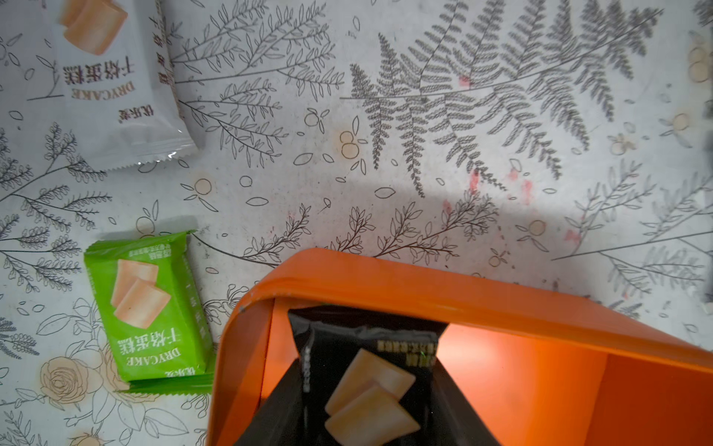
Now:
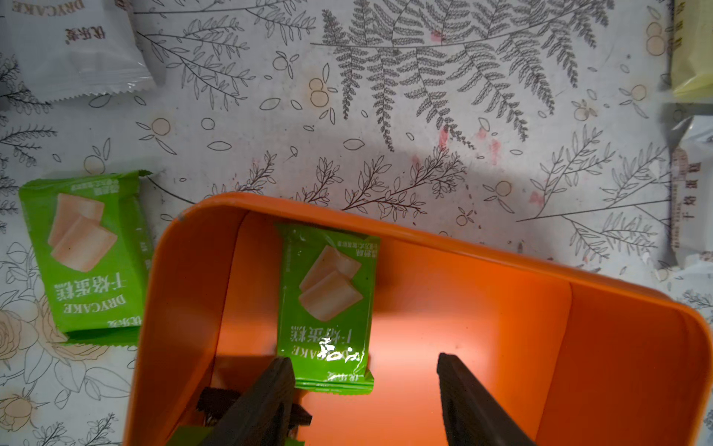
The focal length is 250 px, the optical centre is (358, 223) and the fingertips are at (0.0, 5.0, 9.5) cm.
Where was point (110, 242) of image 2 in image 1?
[165, 301]
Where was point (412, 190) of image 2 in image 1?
[444, 234]
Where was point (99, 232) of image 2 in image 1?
[155, 292]
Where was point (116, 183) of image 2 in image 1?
[168, 248]
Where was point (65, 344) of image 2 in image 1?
[128, 391]
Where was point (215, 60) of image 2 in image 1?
[250, 121]
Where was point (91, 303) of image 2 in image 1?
[150, 356]
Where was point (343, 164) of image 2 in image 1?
[375, 212]
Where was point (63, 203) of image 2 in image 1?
[123, 268]
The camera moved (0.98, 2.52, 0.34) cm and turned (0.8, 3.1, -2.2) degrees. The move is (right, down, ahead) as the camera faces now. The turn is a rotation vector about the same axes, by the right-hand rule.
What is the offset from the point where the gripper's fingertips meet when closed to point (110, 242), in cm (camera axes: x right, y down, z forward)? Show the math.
Same point in image 1: (165, 301)
Lens distortion: small
With the camera's turn undone = (165, 301) rotated by (-0.8, -3.1, 2.2) degrees = (138, 300)
Disparity in y = 300 − 242 = 58 px
Pixels from centre = 300 − 223 = 77 px
Depth = (focal length × move down − pixels from centre × move ahead) ÷ disparity = (250 × 2.52 − 77 × 0.34) ÷ 58 = (630 − 26.18) ÷ 58 = 603.82 ÷ 58 = 10.4 cm
Right of the camera = (x − centre x) × depth ÷ focal length = (110 − 358) × 10.4 ÷ 250 = -10.3 cm
Down from the camera = (y − centre y) × depth ÷ focal length = (242 − 223) × 10.4 ÷ 250 = 0.8 cm
Offset = (right, down, depth) − fingertips = (-10.3, 0.8, 10.4) − (0.0, 5.0, 9.5) = (-10.3, -4.2, 0.9) cm
Would closing now pinch that exact spot? no
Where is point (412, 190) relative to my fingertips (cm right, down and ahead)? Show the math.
Same point in image 1: (444, 234)
Lens distortion: small
With the camera's turn undone = (444, 234) rotated by (-0.8, -3.1, 2.2) degrees = (429, 240)
Disparity in y = 240 − 190 = 50 px
Pixels from centre = 240 − 223 = 17 px
Depth = (focal length × move down − pixels from centre × move ahead) ÷ disparity = (250 × 2.52 − 17 × 0.34) ÷ 50 = (630 − 5.78) ÷ 50 = 624.22 ÷ 50 = 12.5 cm
Right of the camera = (x − centre x) × depth ÷ focal length = (412 − 358) × 12.5 ÷ 250 = 2.7 cm
Down from the camera = (y − centre y) × depth ÷ focal length = (190 − 223) × 12.5 ÷ 250 = -1.6 cm
Offset = (right, down, depth) − fingertips = (2.7, -1.6, 12.5) − (0.0, 5.0, 9.5) = (2.7, -6.6, 3.0) cm
Would closing now pinch that exact spot? no
